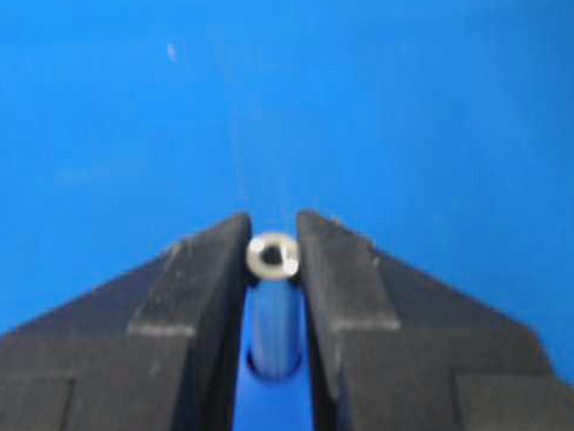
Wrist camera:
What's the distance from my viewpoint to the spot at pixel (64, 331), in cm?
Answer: 8.5 cm from the camera.
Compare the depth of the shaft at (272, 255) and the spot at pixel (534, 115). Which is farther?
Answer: The spot at pixel (534, 115), I'd say.
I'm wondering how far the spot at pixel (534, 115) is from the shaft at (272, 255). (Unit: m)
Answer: 0.175 m
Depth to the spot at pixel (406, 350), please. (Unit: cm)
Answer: Roughly 8.3 cm from the viewpoint.
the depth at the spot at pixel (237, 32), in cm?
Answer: Approximately 30.9 cm.
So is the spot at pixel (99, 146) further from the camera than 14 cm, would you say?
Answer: yes
